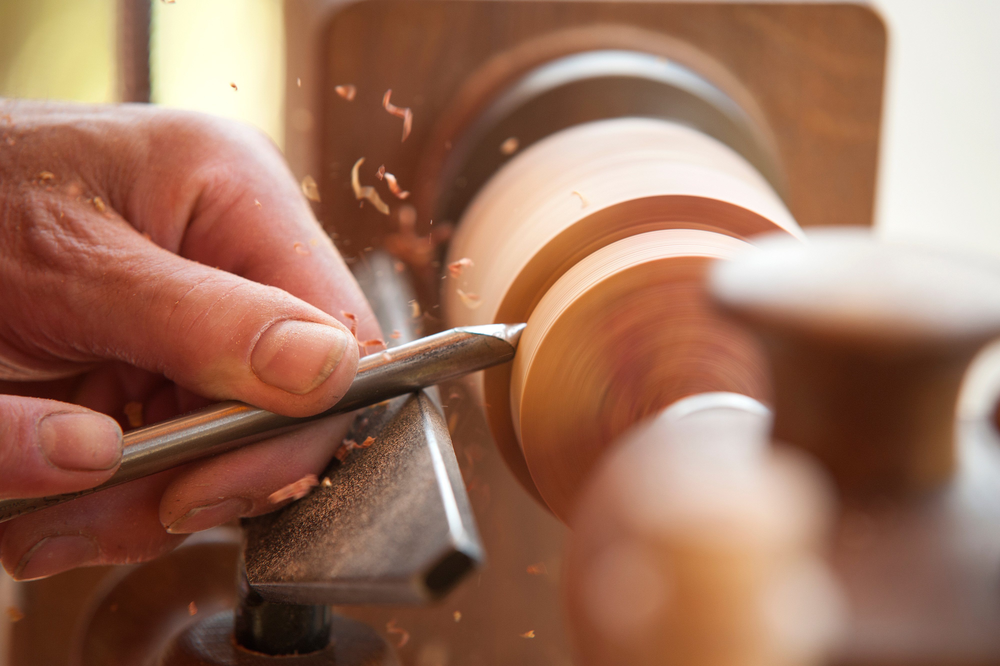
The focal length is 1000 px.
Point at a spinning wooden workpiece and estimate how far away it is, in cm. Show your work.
Position in the image: (605, 286)
Opposite edges: (524, 481), (674, 124)
Apparent span = √((674 − 524)² + (481 − 124)²) = 387 px
True span ≈ 6.3 cm
Distance = focal length × true span / apparent span = 1000 × 6.3 / 387 = 16.3 cm
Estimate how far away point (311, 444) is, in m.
0.154
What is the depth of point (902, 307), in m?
0.093
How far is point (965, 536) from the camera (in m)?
0.094
